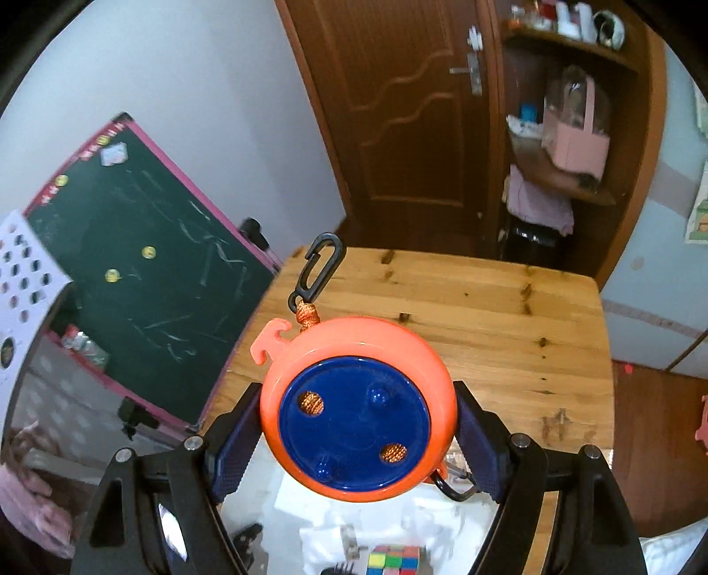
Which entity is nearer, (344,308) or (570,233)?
(344,308)

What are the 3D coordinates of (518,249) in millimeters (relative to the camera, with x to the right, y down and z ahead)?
(626, -245, 915)

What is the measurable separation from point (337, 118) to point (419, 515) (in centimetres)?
150.3

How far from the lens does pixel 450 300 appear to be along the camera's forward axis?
1.444ft

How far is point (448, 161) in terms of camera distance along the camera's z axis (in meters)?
1.119

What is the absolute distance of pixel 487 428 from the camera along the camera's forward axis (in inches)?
3.08

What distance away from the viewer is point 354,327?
9.8cm

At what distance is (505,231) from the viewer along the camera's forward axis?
3.305 feet

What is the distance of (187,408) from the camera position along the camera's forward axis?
0.533 m

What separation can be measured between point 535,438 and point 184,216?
2.661ft

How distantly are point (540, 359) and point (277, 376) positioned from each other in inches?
15.54

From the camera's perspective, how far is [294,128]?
1028mm

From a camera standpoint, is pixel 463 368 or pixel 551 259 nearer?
pixel 463 368

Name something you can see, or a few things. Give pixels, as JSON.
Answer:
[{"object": "round orange-and-blue cord reel", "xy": [358, 411]}]

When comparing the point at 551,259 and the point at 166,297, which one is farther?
the point at 551,259

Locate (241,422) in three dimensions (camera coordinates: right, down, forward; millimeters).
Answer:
(-41, 38, 84)

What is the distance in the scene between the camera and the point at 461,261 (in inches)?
19.02

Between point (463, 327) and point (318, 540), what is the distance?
1.210 feet
